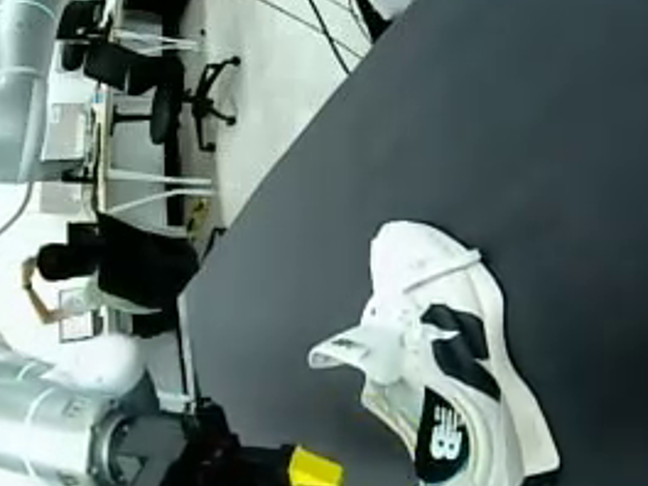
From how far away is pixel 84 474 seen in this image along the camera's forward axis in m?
0.366

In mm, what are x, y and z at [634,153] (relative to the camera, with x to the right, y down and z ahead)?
(232, -77, 340)

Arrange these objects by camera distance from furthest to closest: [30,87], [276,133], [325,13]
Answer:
1. [276,133]
2. [325,13]
3. [30,87]

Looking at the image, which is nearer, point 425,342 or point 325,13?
point 425,342

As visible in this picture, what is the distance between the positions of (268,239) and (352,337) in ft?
1.580

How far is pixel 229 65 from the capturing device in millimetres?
3285

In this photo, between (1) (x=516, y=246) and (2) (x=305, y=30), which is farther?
(2) (x=305, y=30)

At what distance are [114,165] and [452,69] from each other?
3851mm

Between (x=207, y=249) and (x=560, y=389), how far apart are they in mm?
3188

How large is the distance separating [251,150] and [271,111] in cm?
29.3

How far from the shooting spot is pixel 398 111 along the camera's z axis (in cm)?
58.5

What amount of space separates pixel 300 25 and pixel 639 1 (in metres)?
2.389

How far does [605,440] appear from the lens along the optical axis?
336mm

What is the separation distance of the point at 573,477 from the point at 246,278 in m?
0.686

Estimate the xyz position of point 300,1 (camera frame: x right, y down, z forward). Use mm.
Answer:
(-120, -1292, 2542)

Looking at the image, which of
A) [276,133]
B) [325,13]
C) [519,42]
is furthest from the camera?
[276,133]

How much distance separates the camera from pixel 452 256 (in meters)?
0.459

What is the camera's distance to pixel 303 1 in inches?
98.65

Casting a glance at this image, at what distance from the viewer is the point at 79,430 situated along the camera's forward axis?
1.241 ft

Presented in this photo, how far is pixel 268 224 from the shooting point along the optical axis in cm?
86.5

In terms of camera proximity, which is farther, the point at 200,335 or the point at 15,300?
the point at 15,300

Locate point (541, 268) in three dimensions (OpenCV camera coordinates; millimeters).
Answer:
(182, 17, 409)

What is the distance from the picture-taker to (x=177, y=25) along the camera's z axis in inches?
186.73
